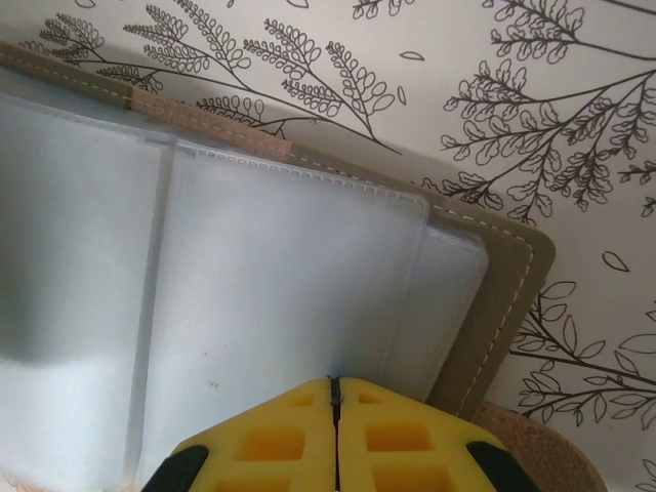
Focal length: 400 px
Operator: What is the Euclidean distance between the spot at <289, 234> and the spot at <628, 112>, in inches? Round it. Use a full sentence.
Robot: Going straight from the spot at <289, 234> to the spot at <628, 112> covers 3 inches.
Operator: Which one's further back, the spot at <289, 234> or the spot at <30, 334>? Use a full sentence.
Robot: Of the spot at <289, 234> and the spot at <30, 334>, the one with the larger depth is the spot at <30, 334>.
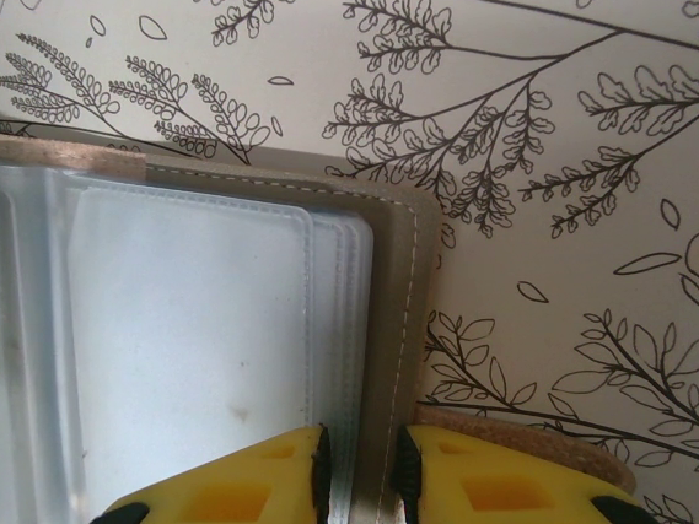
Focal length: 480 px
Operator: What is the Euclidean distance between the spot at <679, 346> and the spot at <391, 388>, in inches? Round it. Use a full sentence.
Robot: Going straight from the spot at <679, 346> to the spot at <391, 388> covers 2 inches.
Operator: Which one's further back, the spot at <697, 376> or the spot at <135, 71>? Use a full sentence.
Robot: Of the spot at <697, 376> and the spot at <135, 71>, the one with the larger depth is the spot at <135, 71>.
